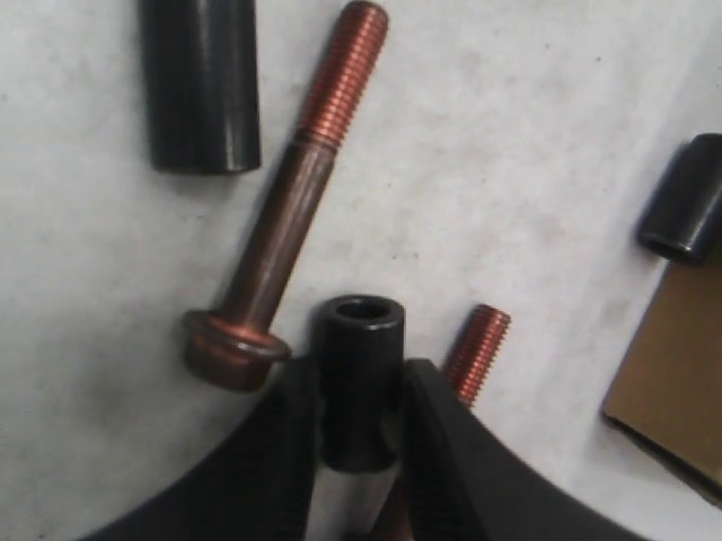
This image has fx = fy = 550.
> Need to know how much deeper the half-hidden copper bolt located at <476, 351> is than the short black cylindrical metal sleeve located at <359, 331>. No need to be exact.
From the camera, the half-hidden copper bolt located at <476, 351> is more distant than the short black cylindrical metal sleeve located at <359, 331> by 23 millimetres.
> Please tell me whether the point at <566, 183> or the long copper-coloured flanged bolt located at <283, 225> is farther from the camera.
In terms of distance to the camera, between the point at <566, 183> and the long copper-coloured flanged bolt located at <283, 225> the larger belongs to the point at <566, 183>.
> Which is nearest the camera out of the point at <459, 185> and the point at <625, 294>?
Comparing the point at <459, 185> and the point at <625, 294>, the smaller distance from the camera belongs to the point at <459, 185>.
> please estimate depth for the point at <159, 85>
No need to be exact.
Seen from the camera, the point at <159, 85> lies at a depth of 84 millimetres.
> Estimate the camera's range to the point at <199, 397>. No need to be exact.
In camera coordinates, the point at <199, 397> has a depth of 110 millimetres.
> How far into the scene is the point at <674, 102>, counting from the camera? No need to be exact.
From where the picture was taken, the point at <674, 102> is about 152 millimetres away.
